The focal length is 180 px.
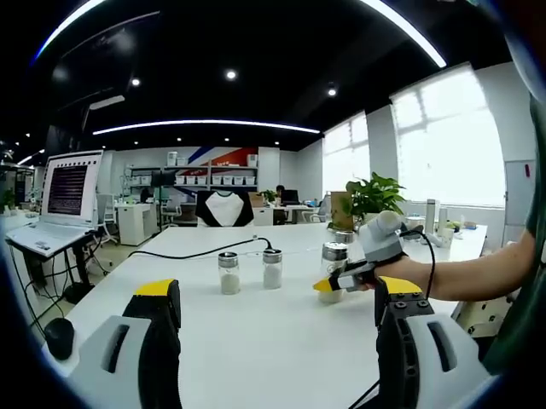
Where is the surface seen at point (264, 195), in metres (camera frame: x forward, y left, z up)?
(3.475, 0.282, 0.141)

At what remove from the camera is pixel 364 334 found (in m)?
0.204

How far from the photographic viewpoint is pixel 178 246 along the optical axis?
0.651m

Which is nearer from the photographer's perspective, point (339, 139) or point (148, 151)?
point (339, 139)

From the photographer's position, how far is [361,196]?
96.8 cm

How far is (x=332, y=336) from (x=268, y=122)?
397.7cm

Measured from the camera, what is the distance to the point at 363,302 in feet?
0.994

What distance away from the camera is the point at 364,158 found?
303.7 cm

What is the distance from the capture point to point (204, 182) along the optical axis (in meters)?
4.806

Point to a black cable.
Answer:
(196,255)

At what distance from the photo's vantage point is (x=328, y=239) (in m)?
0.864

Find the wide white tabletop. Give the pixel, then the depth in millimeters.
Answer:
(281, 341), 210 millimeters

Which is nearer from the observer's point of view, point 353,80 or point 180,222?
point 353,80

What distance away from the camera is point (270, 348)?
194 millimetres

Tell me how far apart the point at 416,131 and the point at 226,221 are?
2706mm

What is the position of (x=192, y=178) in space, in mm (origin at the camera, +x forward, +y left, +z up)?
(4725, 2517, 703)

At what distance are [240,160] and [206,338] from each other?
5457mm

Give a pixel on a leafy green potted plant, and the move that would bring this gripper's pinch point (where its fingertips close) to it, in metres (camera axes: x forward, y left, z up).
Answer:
(368,198), offset (0.793, -0.504, 0.077)

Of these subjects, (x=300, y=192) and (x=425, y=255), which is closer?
(x=425, y=255)

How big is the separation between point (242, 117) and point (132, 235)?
3479 mm
